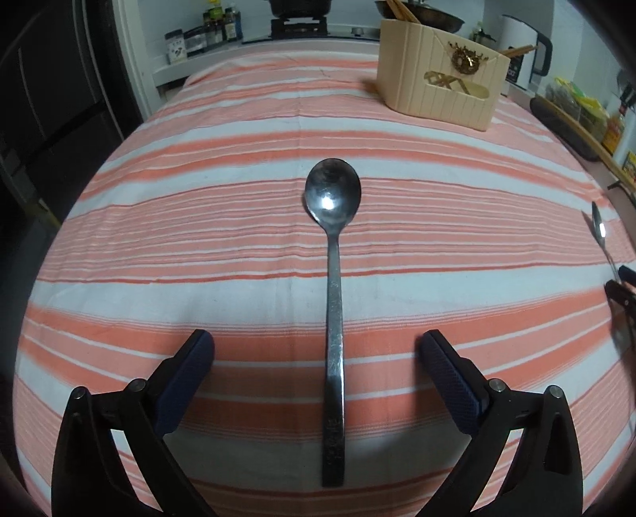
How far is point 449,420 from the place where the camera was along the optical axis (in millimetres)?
84

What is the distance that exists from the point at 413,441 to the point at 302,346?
0.069 metres

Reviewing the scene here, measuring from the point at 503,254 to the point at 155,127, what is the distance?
1.412 ft

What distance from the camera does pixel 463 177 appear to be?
0.178 meters

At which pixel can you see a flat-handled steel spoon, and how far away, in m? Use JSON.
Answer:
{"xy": [334, 318], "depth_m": 0.115}

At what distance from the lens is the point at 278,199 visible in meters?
0.161

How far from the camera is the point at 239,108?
0.847ft

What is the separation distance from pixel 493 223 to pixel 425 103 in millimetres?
181

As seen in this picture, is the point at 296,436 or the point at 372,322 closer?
the point at 296,436

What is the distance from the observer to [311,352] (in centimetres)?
10.6

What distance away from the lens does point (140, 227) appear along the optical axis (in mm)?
152

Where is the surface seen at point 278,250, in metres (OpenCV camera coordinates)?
(-0.021, -0.007, 0.137)

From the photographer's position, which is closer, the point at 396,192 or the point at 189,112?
the point at 396,192

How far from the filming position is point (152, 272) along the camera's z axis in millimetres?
130

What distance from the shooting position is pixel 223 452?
7.8 cm

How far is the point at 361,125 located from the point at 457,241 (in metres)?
0.157

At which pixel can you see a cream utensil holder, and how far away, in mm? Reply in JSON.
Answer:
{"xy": [437, 80], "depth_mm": 200}

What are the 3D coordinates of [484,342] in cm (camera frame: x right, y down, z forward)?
(9.0, 4.3, 10.4)

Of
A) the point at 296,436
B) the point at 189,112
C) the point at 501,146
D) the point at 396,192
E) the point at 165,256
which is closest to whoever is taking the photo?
the point at 296,436
